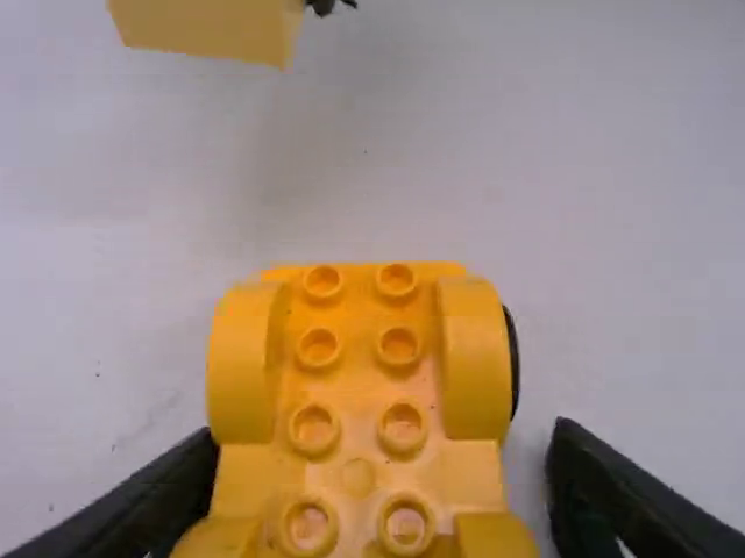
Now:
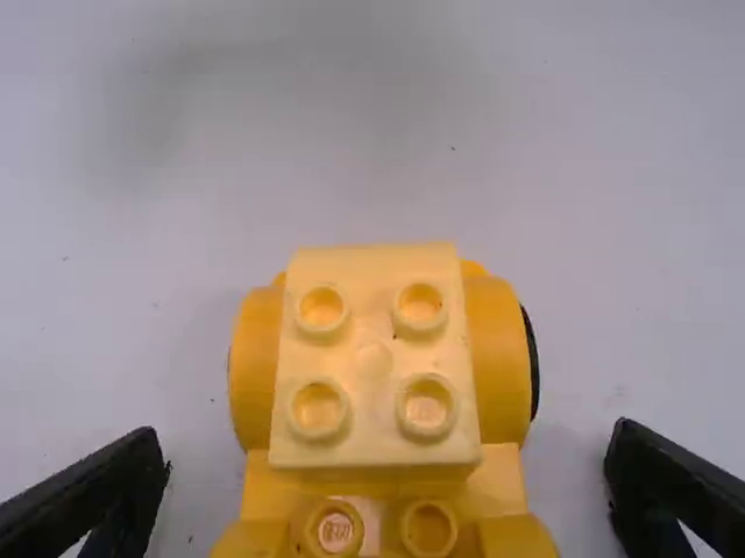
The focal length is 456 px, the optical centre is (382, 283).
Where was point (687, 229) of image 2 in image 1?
[578, 221]
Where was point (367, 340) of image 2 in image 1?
moved
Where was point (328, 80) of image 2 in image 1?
[260, 86]
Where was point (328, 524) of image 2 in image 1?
moved
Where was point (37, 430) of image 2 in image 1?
out of view
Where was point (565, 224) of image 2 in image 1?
[463, 215]
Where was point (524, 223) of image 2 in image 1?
[425, 213]
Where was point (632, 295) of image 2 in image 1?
[519, 279]
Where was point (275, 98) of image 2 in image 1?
[207, 100]
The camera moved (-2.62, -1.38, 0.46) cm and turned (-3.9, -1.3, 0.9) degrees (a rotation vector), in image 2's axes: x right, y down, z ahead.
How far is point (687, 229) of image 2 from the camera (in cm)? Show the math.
In image 1: (578, 221)
Lens distortion: small
Without the rotation = (578, 221) rotated by (3.9, 1.3, -0.9) degrees = (592, 185)
Parallax in x = 592 - 687 = -95 px
Pixels from centre = 592 - 382 = 210 px
Depth = (focal length × move right - pixels from centre × move ahead) / parallax = (456 × (-2.62) - 210 × 0.46) / (-95) = (-1194.72 - 96.6) / (-95) = -1291.32 / (-95) = 13.6 cm
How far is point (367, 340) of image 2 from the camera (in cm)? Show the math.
In image 1: it moved, so can't triangulate
Depth ≈ 7.7 cm
